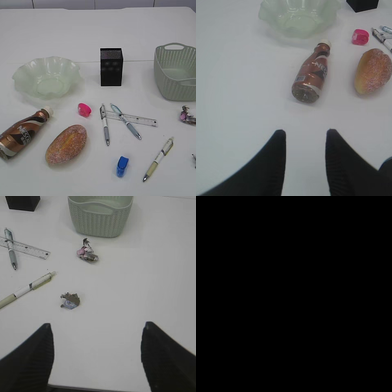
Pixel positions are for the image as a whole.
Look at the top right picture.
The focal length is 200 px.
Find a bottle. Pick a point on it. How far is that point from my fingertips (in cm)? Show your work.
Where the fingertips would meet: pixel (305, 144), depth ≈ 12.0 cm
Bottle: pixel (312, 76), depth ≈ 39.0 cm
Ahead = object depth - fingertip depth = 39.0 - 12.0 = 27.0 cm
Right of the fingertips ≈ 1.7 cm
Down from the fingertips ≈ -6.1 cm
Straight-line distance = √(ahead² + right² + down²) = √(27.0² + 1.7² + (-6.1)²) = 27.7 cm
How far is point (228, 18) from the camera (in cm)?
62.5
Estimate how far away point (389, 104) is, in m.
0.411
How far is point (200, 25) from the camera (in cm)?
61.2
